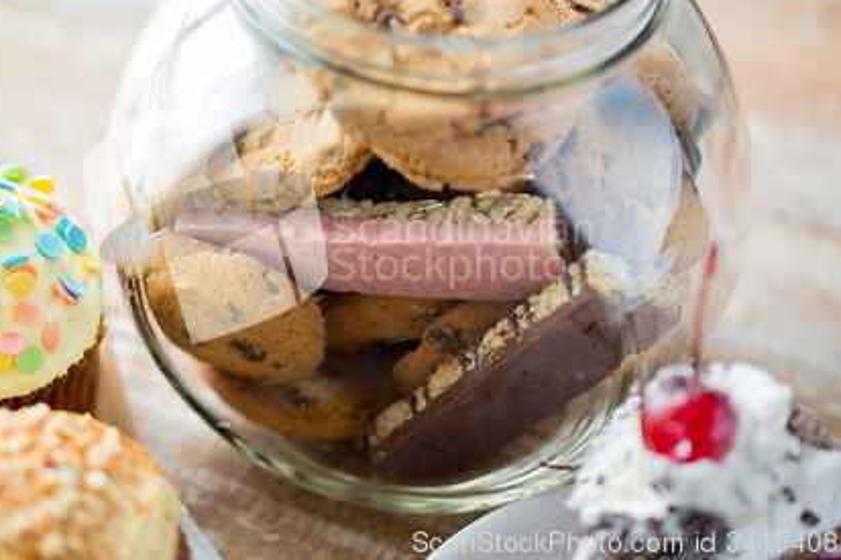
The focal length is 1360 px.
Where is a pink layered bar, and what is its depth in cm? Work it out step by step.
Location: (400, 245)
Endpoints: (176, 229), (558, 253)
Size in pixels = √((558 - 176)² + (253 - 229)²) = 383 px
Real size ≈ 9.6 cm
Distance from the camera = focal length × real size / size in pixels = 1360 × 9.6 / 383 = 34.1 cm
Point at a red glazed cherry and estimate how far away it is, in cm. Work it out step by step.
Location: (689, 420)
Endpoints: (644, 404), (734, 436)
Size in pixels = √((734 - 644)² + (436 - 404)²) = 96 px
Real size ≈ 2.0 cm
Distance from the camera = focal length × real size / size in pixels = 1360 × 2.0 / 96 = 28.3 cm
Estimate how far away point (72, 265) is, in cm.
38.6
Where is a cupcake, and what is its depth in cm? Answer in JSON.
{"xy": [19, 495], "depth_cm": 31.6}
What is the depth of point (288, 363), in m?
0.374
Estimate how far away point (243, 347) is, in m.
0.372
